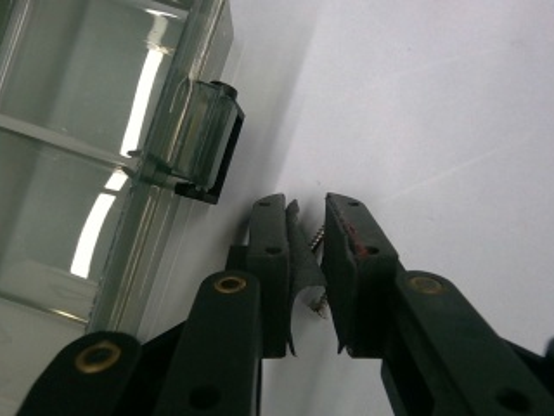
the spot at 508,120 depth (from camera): 11.5 centimeters
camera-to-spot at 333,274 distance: 8.6 centimeters
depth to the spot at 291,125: 11.3 centimeters
